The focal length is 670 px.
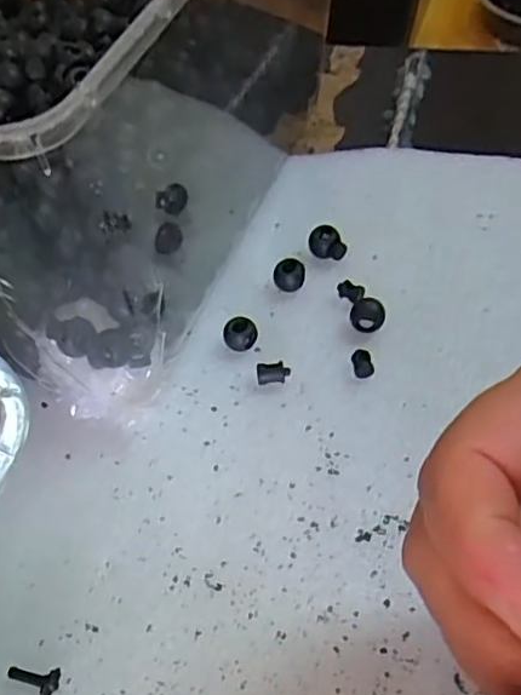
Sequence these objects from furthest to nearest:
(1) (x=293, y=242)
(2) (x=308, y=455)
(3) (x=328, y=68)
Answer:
(3) (x=328, y=68)
(1) (x=293, y=242)
(2) (x=308, y=455)

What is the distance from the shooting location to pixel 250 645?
0.748ft

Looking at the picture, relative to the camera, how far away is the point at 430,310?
331mm

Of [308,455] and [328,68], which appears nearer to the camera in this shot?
[308,455]

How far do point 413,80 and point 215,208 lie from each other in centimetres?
16.7

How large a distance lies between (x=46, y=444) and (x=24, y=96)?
14.9 cm

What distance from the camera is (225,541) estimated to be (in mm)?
260

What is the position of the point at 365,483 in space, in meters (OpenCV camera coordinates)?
(0.043, 0.056, 0.273)

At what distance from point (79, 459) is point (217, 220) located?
15.5cm

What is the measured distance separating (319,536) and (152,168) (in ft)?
0.573

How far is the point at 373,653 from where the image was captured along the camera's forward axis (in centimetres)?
22.7

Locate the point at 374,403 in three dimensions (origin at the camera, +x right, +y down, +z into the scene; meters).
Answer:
(0.050, 0.026, 0.299)

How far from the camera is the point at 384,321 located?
326 millimetres

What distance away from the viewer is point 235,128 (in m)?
0.413

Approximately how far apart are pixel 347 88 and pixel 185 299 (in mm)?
223

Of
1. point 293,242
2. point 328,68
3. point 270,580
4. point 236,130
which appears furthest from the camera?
point 328,68

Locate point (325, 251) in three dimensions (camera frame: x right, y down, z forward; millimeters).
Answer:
(32, -45, 355)

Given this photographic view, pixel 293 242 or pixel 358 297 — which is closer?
pixel 358 297

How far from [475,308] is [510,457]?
198 millimetres

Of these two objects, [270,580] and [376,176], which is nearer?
[270,580]

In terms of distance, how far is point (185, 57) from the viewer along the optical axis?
0.401 metres

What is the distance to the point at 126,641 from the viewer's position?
230mm

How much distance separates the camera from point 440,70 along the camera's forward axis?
486mm
